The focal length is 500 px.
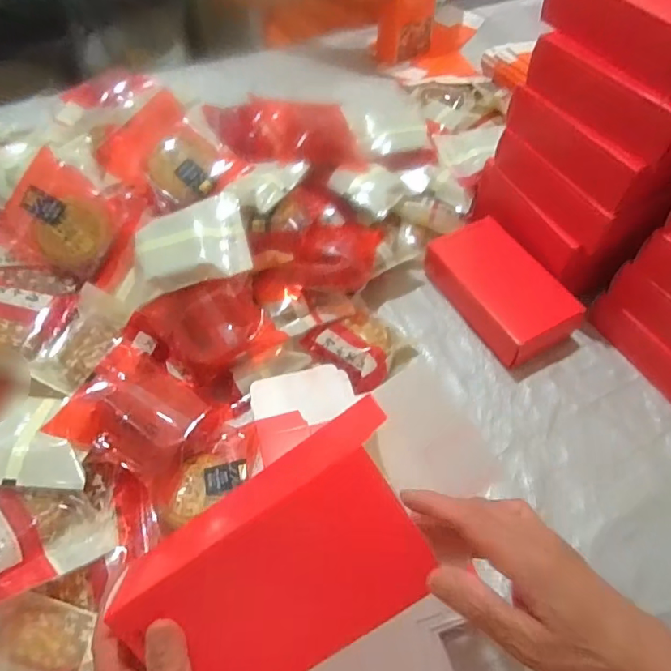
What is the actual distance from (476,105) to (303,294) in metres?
0.476

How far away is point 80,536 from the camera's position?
1.354 feet

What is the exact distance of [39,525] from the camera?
0.401 meters

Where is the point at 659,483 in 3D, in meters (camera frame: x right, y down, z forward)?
(0.317, 0.144, 0.474)

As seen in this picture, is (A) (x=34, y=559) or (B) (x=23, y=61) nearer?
(A) (x=34, y=559)

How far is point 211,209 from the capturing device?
1.759 feet

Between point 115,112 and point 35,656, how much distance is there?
59.9cm

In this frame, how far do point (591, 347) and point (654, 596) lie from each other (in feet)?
0.832

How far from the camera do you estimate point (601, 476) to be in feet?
1.548

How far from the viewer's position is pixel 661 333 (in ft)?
1.639

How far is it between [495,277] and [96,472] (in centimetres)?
45.2

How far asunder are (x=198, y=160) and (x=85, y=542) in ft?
1.306

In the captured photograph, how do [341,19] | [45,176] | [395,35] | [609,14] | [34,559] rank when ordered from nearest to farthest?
1. [34,559]
2. [609,14]
3. [45,176]
4. [395,35]
5. [341,19]

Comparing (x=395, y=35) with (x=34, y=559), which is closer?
(x=34, y=559)

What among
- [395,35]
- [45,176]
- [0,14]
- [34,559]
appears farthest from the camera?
[0,14]

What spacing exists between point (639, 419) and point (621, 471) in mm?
70

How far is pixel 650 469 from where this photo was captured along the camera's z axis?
18.82 inches

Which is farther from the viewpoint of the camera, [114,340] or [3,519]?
[114,340]

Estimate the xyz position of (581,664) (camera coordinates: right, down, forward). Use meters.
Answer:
(0.115, 0.154, 0.229)

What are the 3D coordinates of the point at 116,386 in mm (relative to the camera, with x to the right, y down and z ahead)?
(-202, 47, 473)

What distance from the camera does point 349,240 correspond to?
0.566 meters

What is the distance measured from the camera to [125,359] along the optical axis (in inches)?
19.39

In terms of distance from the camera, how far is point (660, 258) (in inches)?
18.60
